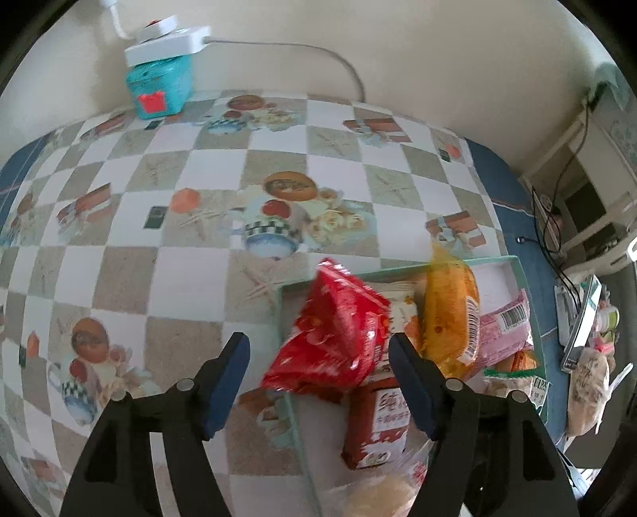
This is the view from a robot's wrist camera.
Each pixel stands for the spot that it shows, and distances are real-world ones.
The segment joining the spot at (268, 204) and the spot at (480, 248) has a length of 0.253 metres.
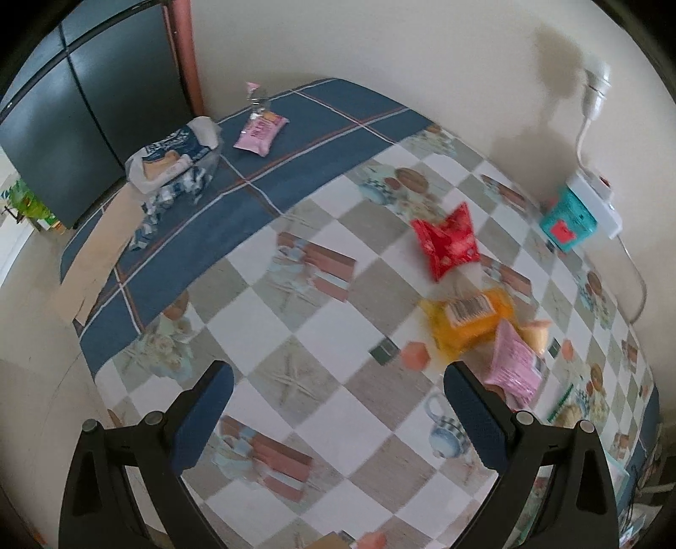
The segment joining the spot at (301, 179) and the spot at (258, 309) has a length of 0.178 metres.
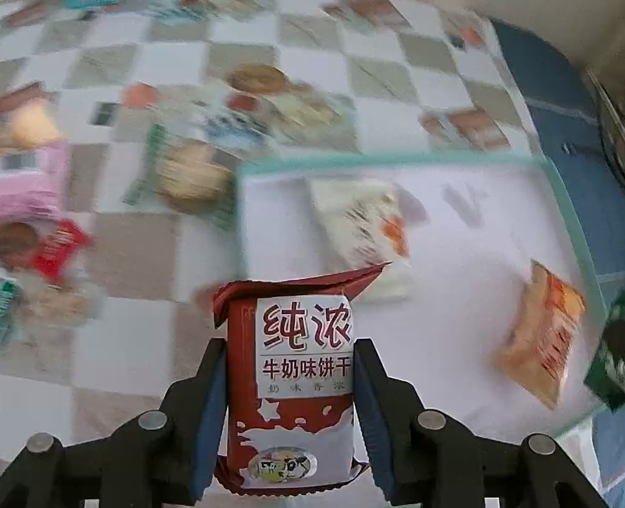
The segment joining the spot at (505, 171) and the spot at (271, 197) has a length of 0.212 metres.
